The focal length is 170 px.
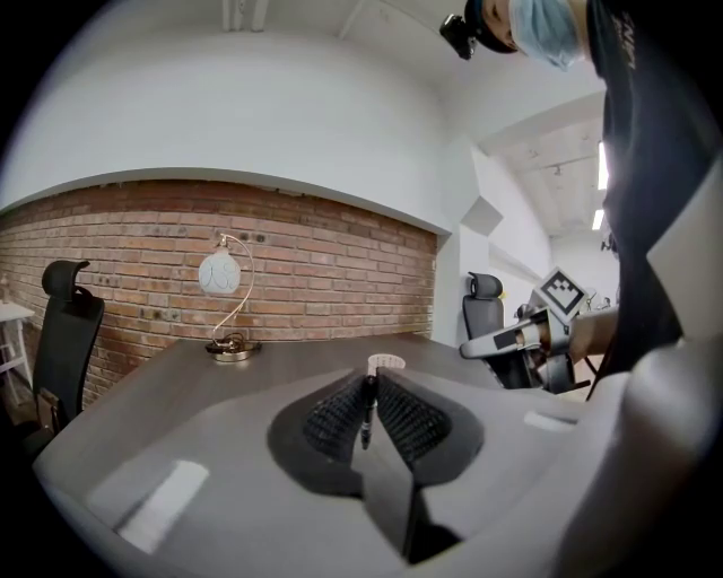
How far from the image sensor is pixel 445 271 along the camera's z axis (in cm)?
105.8

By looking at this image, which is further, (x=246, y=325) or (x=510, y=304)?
(x=510, y=304)

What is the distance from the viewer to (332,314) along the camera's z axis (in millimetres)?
805

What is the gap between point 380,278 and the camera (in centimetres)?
92.2

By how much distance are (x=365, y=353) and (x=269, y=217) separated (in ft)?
2.34

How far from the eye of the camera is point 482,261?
1.08m

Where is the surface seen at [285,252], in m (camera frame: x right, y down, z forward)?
(-0.338, -0.156, 0.699)

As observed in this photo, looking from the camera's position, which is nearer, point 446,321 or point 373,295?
point 373,295

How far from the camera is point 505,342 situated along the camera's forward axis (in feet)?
0.60

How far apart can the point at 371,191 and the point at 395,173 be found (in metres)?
0.22

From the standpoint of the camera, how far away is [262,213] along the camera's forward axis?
646mm

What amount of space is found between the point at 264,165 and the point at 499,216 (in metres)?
1.43

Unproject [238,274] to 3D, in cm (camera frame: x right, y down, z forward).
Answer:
(-40.3, -4.2, 48.4)

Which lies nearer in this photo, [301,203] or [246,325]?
[246,325]

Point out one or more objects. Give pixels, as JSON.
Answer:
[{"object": "pen", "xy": [366, 414]}]

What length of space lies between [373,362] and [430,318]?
86.0 cm

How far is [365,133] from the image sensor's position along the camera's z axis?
714 mm

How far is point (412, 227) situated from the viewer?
1026 mm
